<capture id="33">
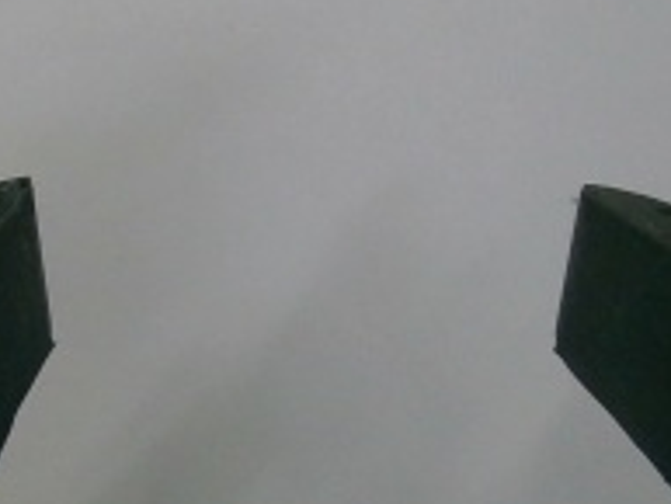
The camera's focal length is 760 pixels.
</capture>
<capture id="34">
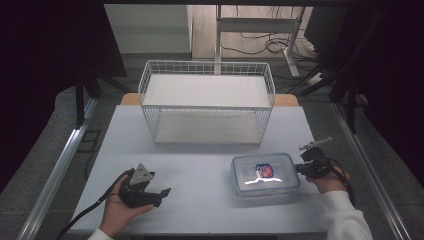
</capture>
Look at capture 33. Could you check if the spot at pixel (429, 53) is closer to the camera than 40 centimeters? yes
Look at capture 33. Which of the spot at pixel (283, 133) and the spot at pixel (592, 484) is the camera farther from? the spot at pixel (283, 133)
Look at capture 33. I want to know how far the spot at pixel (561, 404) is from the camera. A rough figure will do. 16 centimeters
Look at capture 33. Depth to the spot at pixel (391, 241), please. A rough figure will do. 17 centimeters
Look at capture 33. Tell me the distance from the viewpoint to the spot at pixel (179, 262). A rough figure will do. 16 centimeters
